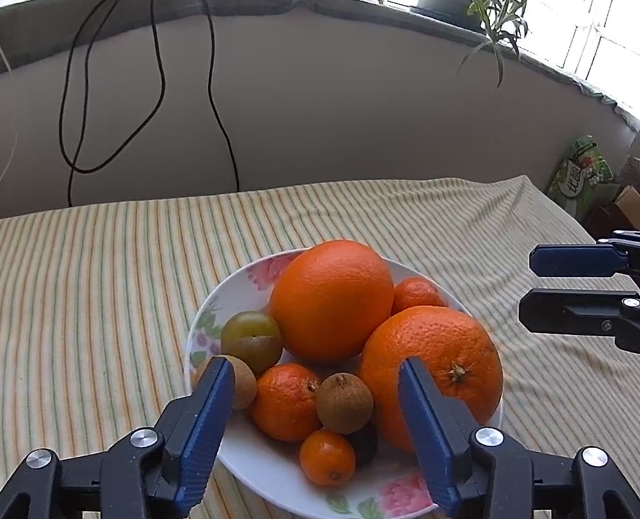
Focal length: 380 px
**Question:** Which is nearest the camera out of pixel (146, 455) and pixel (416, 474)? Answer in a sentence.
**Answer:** Between pixel (146, 455) and pixel (416, 474), the one that comes first in depth is pixel (146, 455).

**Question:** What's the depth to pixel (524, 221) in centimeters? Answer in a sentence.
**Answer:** From the viewpoint of this photo, pixel (524, 221) is 41.4 cm away.

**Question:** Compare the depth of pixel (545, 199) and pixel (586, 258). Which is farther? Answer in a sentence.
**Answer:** Between pixel (586, 258) and pixel (545, 199), the one that lies farther from the camera is pixel (545, 199).

